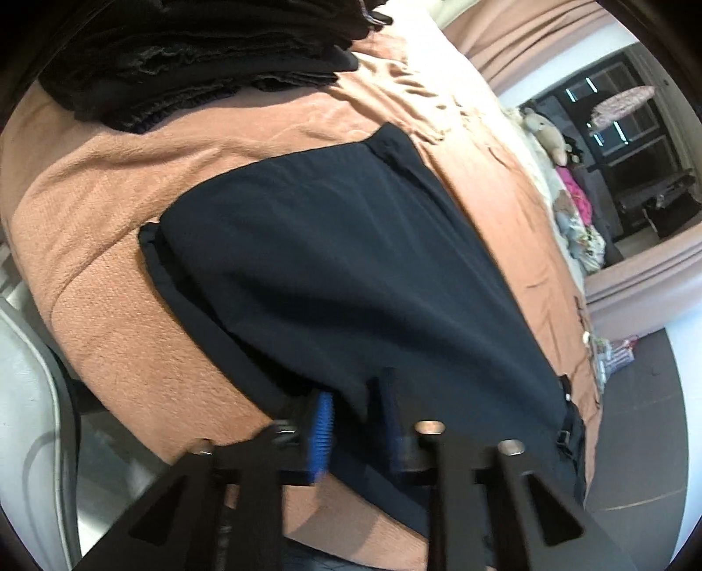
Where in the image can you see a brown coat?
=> I can't see the brown coat here.
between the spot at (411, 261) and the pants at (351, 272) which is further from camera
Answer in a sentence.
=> The spot at (411, 261) lies farther out.
